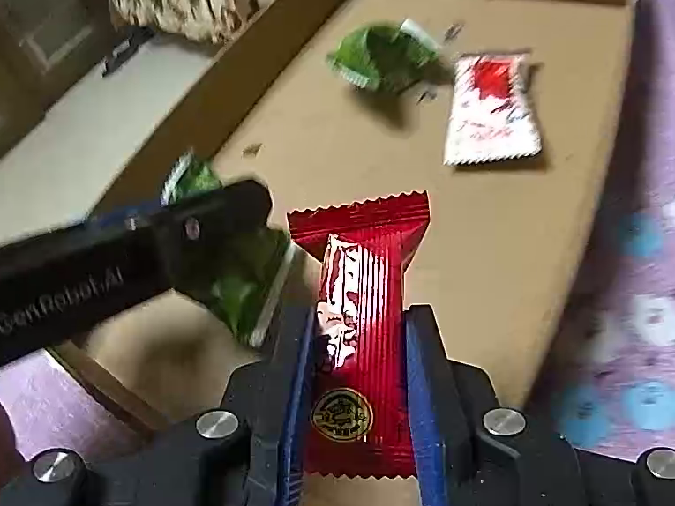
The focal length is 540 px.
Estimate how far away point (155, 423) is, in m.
0.175
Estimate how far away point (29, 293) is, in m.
0.098
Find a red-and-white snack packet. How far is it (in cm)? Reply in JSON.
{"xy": [489, 124], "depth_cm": 22.8}
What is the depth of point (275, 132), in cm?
29.1
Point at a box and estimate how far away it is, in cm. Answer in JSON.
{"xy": [268, 112], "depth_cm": 30.7}
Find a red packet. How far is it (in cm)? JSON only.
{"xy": [366, 243], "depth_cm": 12.9}
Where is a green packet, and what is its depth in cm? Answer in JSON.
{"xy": [381, 56], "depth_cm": 25.8}
